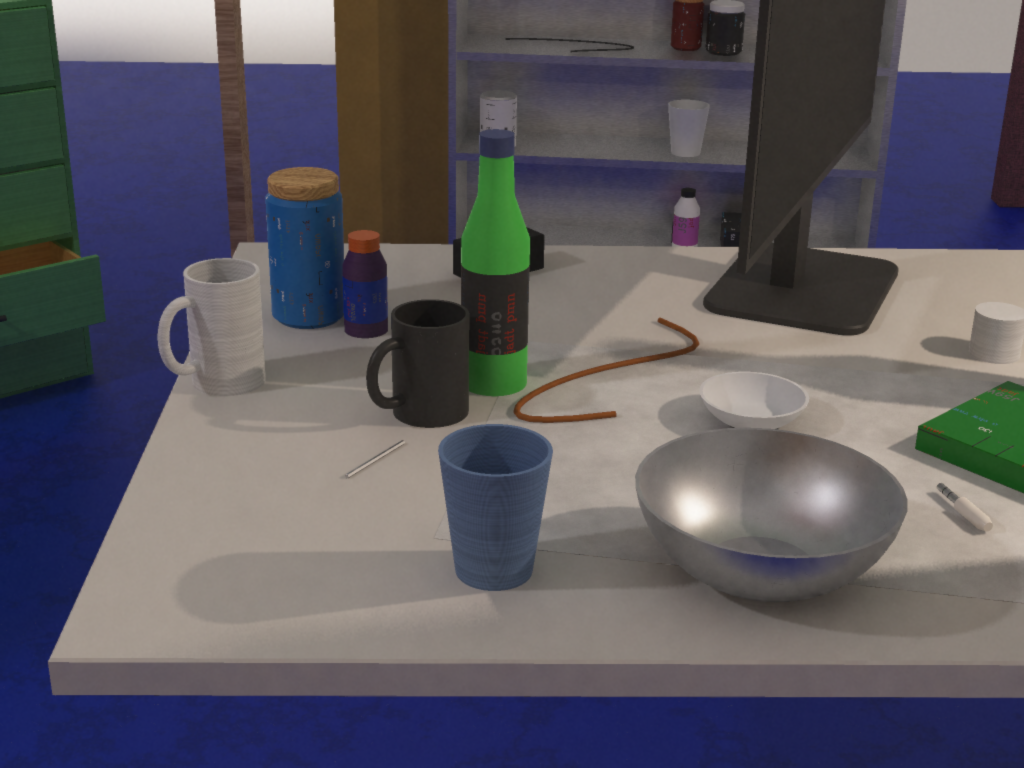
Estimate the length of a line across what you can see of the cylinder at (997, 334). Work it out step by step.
Physical size ~ 5.9 cm
Opposite edges: (993, 362), (1002, 303)
Size in pixels = sqrt((1002 - 993)**2 + (362 - 303)**2) = 60 px
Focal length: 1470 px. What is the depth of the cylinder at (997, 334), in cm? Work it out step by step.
Depth = focal length * physical size / size in pixels = 1470 * 5.9 / 60 = 144.6 cm
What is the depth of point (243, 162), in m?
2.675
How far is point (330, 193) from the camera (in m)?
1.401
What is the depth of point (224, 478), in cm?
116.5
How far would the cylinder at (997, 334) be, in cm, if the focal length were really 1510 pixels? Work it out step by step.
Depth = focal length * physical size / size in pixels = 1510 * 5.9 / 60 = 148.5 cm
